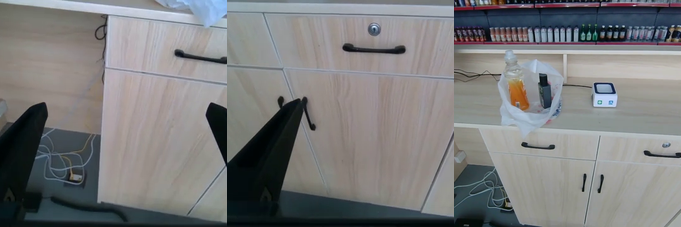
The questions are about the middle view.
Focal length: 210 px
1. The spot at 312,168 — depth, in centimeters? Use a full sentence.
The spot at 312,168 has a depth from the camera of 80.1 centimeters.
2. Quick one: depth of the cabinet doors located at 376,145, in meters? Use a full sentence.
The distance from the camera to the cabinet doors located at 376,145 is 0.593 meters.
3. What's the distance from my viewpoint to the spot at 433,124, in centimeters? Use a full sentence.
Measured from the camera, the spot at 433,124 is 48.7 centimeters away.
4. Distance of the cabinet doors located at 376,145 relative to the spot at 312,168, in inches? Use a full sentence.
The vector from the spot at 312,168 to the cabinet doors located at 376,145 has a length of 12.3 inches.
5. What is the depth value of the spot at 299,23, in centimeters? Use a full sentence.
The spot at 299,23 is at a depth of 35.9 centimeters.
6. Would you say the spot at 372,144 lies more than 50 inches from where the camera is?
no
